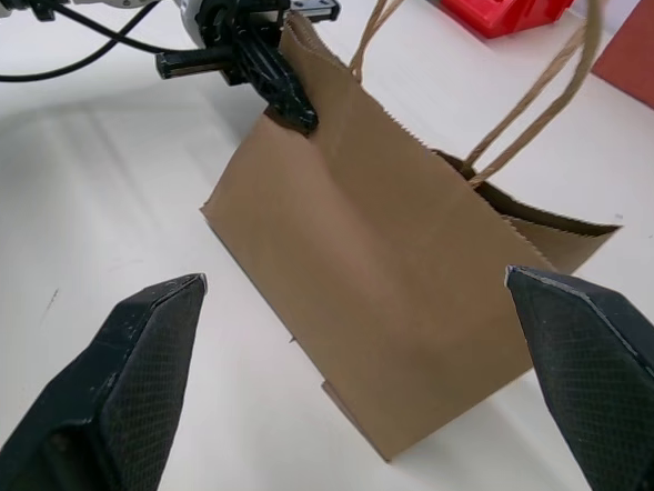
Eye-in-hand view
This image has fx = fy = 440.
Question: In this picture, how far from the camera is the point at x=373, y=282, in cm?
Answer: 21.9 cm

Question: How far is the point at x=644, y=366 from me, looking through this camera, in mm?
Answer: 62 mm

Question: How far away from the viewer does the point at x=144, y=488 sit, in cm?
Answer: 6.7 cm

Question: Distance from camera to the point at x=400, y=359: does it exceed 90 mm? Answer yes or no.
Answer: Yes

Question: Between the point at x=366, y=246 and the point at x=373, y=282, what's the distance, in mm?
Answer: 18 mm

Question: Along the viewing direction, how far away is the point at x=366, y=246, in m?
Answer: 0.219 m

